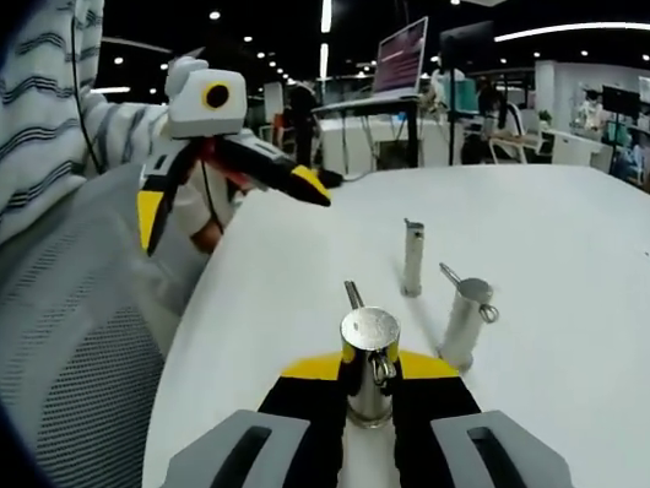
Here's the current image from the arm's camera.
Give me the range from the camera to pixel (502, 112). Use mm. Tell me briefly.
Pixel (502, 112) appears at a camera distance of 1527 mm.
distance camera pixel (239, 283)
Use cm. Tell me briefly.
Relative to the camera, pixel (239, 283) sits at a depth of 25.7 cm.
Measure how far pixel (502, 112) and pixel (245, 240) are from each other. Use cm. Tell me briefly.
Between pixel (502, 112) and pixel (245, 240), the distance is 217.9 cm.
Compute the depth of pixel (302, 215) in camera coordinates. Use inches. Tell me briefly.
The depth of pixel (302, 215) is 15.4 in.
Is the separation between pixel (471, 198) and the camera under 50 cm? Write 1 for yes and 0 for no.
1
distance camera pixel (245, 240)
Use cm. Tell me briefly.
Relative to the camera, pixel (245, 240) sits at a depth of 34.0 cm.
